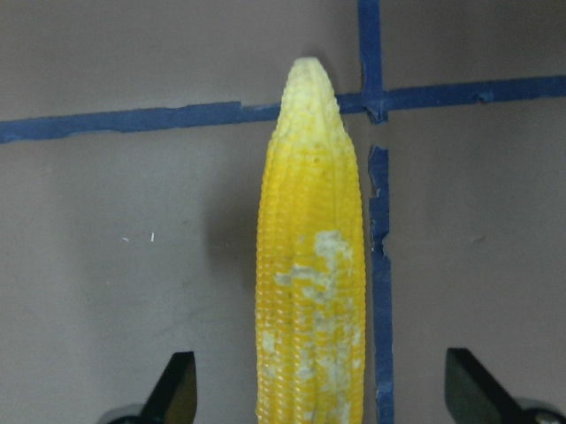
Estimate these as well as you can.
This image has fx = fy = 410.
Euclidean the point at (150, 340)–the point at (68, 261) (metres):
0.058
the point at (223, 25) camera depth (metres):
0.180
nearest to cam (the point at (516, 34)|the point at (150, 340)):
point at (516, 34)
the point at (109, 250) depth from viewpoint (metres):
0.202
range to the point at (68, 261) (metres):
0.203
